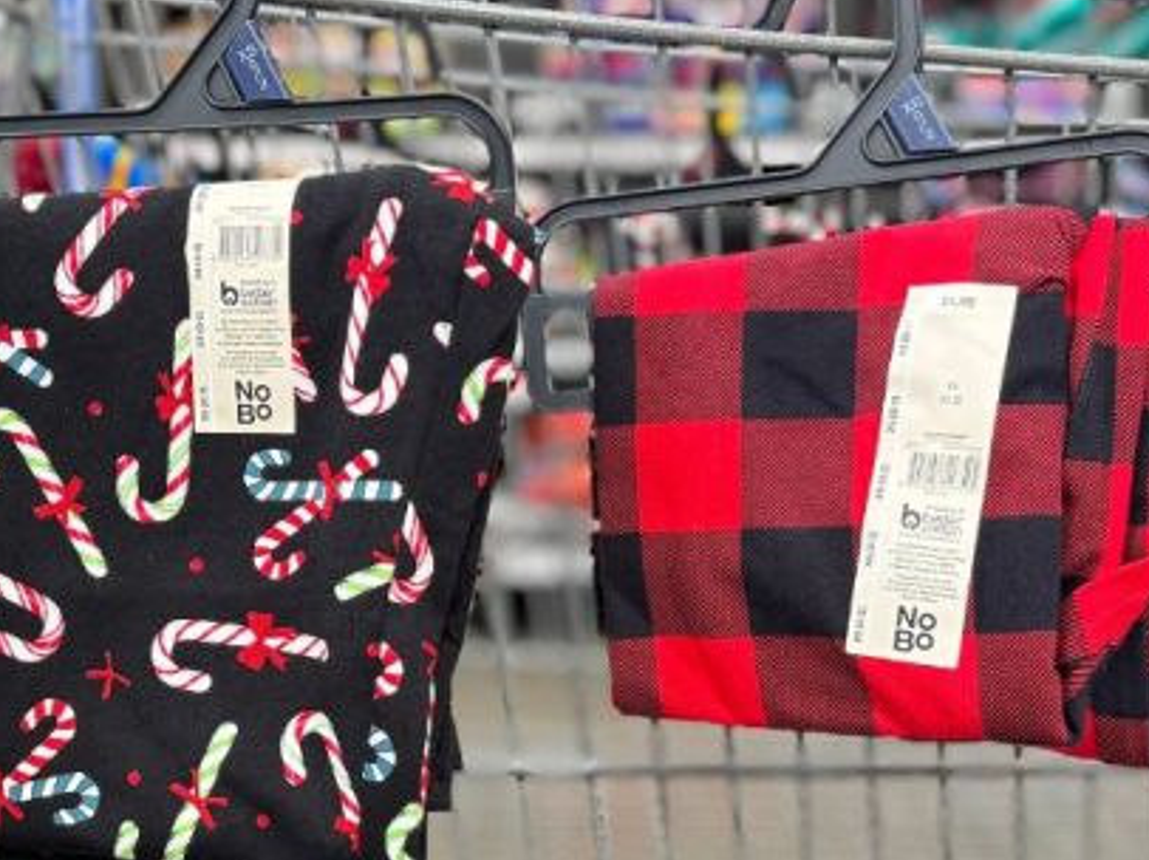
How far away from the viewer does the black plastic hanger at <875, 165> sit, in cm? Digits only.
109.3
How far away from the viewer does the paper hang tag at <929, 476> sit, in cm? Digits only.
107.8
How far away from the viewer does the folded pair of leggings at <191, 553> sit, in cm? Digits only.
106.2
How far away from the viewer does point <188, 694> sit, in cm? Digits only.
106.2
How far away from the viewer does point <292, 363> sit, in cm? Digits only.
104.7
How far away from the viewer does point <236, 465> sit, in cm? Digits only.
105.7
